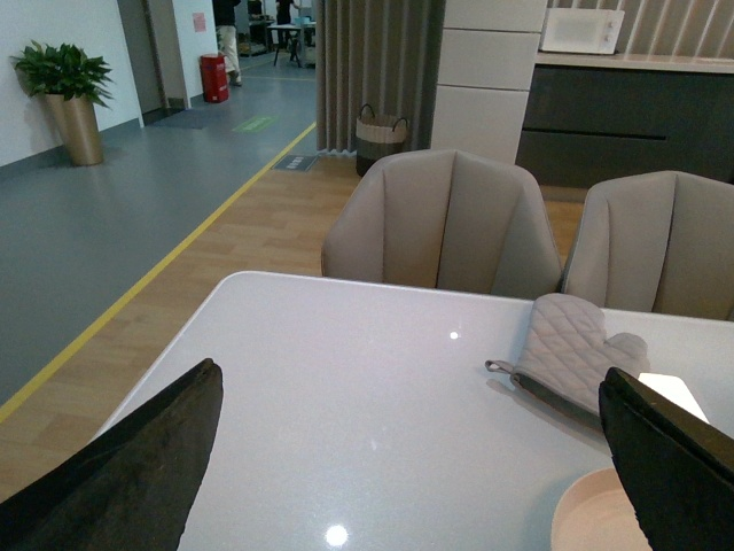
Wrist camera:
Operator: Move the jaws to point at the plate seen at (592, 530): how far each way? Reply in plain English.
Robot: Move 19.9 cm right and 33.6 cm down to align with the plate seen at (592, 530).
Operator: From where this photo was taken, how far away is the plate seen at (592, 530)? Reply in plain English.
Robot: The plate seen at (592, 530) sits about 41.5 cm away.
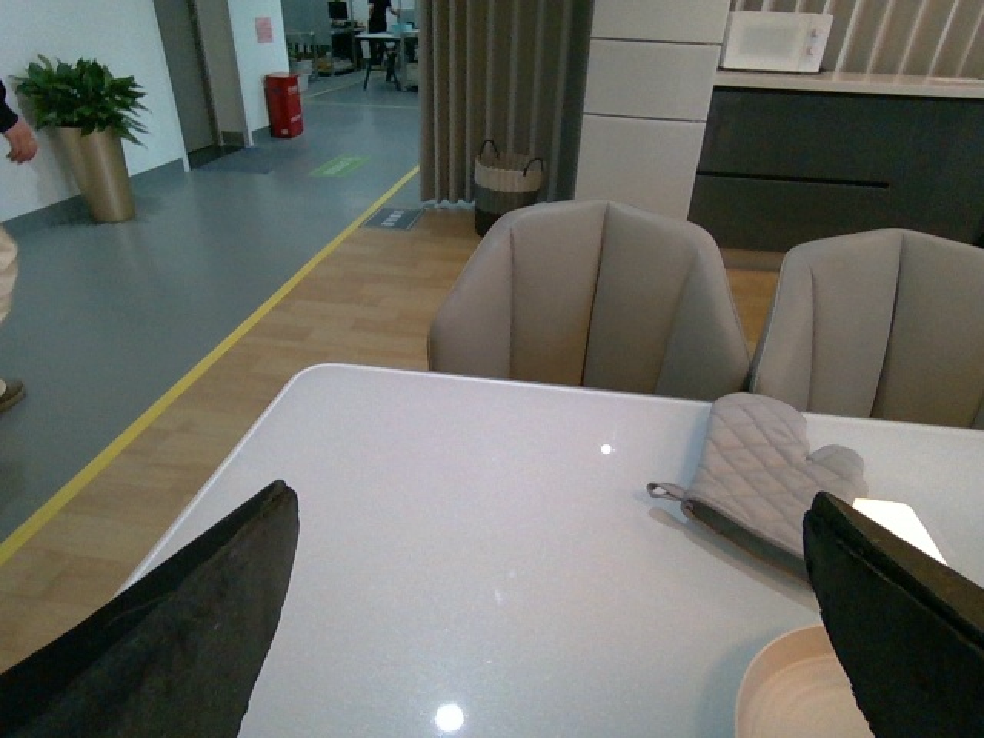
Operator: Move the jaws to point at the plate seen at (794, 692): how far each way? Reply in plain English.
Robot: Move 20.4 cm right and 33.6 cm down to align with the plate seen at (794, 692).
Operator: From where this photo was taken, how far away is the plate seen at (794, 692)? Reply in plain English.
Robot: The plate seen at (794, 692) sits about 42.7 cm away.
